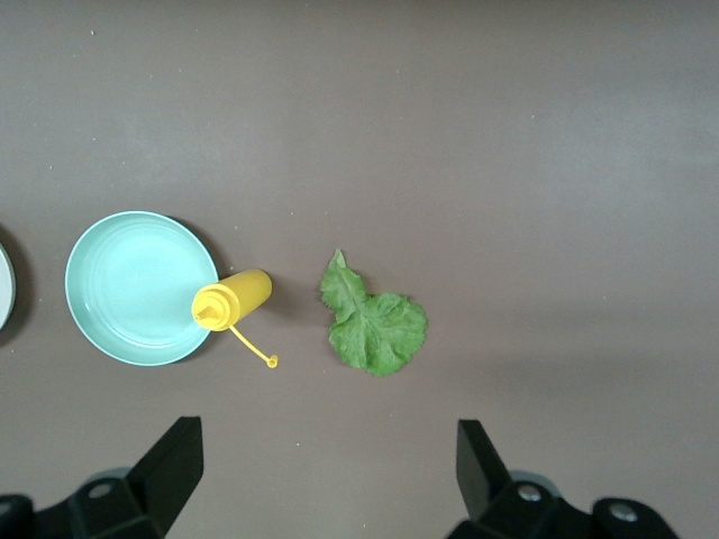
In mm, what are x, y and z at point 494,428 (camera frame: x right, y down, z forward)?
(177, 210, 579)

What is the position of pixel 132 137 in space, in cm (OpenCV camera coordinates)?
(-29.0, -16.9, 54.3)

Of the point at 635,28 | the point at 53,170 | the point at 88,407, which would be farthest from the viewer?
the point at 88,407

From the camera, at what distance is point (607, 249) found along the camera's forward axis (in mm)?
541

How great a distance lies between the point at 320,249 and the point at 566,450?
425mm

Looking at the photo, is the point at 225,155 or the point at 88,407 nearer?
the point at 225,155

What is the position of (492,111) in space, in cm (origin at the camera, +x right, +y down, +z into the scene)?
(15.7, -19.3, 52.3)

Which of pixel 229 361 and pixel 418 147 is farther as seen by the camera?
pixel 229 361

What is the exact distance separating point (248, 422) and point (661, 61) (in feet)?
2.253

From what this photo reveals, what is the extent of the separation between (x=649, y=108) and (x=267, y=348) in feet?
1.835

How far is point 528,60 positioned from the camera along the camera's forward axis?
20.21 inches

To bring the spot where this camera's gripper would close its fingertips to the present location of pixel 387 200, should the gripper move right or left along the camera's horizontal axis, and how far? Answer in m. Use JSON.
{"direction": "right", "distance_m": 0.041}

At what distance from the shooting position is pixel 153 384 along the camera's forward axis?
589 millimetres

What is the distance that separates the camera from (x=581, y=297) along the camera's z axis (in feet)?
1.805

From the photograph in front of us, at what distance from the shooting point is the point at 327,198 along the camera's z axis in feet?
1.786

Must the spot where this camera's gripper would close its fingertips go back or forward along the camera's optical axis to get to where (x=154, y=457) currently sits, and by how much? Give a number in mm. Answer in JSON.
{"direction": "back", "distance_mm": 42}

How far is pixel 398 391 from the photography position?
57.7 centimetres

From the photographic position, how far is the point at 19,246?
0.569 metres

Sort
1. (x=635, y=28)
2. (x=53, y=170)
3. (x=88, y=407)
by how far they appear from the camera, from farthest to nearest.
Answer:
(x=88, y=407), (x=53, y=170), (x=635, y=28)

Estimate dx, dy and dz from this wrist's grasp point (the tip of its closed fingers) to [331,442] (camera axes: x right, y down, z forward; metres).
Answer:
(-0.031, 0.174, 0.427)

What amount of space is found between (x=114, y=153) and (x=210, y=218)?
147 millimetres

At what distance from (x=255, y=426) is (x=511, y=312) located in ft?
1.228

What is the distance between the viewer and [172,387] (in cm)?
58.8

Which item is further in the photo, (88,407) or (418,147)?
(88,407)

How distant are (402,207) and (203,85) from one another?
286 mm

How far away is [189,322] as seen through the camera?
565mm

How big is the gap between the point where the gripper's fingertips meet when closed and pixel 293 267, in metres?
0.408
